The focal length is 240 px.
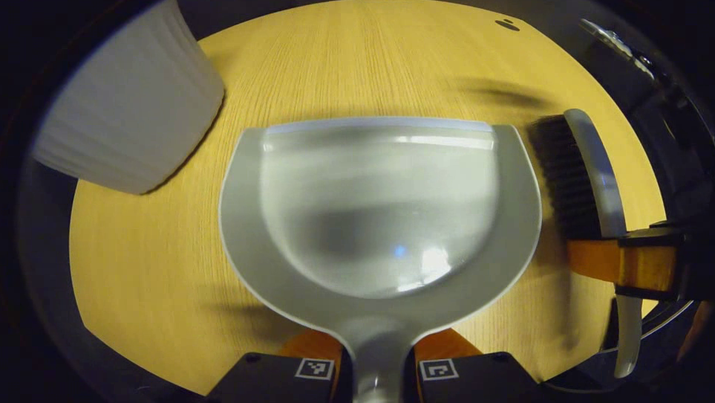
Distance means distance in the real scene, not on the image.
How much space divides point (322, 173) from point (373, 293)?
95 millimetres

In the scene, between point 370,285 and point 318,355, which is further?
point 370,285

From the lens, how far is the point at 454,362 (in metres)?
0.064

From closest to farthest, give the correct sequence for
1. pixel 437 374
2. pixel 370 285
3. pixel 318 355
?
pixel 437 374 < pixel 318 355 < pixel 370 285

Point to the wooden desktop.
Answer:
(347,58)

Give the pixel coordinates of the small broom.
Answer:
[588,173]

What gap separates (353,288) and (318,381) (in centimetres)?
8.3

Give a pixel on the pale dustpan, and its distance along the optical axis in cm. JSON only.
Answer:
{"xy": [376, 207], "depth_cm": 15.3}

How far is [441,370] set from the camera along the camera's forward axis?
2.38 inches

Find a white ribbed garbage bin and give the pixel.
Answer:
(128, 117)

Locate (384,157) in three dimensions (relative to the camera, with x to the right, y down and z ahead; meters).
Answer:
(0.018, -0.034, 0.158)

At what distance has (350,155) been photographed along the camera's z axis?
0.160 metres

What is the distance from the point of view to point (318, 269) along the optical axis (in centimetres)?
14.5

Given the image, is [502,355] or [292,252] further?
[292,252]

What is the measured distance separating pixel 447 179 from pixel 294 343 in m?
0.145

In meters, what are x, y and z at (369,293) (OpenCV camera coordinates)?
(0.007, 0.065, 0.138)

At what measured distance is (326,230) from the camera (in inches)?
6.00

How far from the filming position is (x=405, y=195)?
153 mm

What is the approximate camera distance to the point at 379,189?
0.509 ft

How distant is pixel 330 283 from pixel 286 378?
0.084m

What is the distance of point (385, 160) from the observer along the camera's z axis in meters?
0.158
